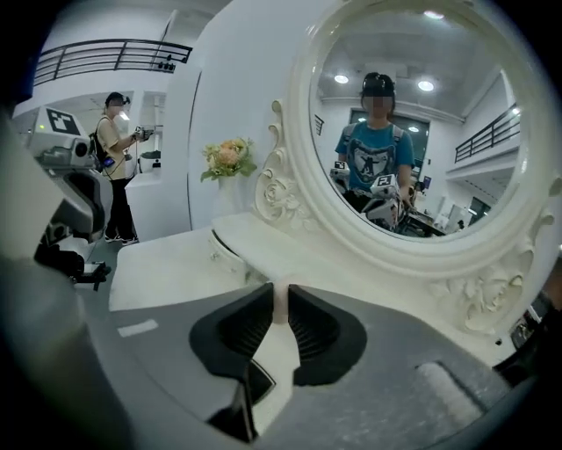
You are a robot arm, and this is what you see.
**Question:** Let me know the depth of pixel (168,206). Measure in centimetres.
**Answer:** Estimated at 108.9 cm.

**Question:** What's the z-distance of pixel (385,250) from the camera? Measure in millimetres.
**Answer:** Estimated at 182 mm.

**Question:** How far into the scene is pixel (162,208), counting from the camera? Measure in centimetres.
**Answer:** Maybe 105.0 cm.

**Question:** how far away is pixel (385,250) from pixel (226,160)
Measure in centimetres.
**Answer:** They're about 42.2 cm apart.

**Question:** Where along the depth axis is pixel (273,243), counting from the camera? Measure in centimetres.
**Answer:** I'd estimate 29.5 cm.

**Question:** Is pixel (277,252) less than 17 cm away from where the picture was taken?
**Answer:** No.

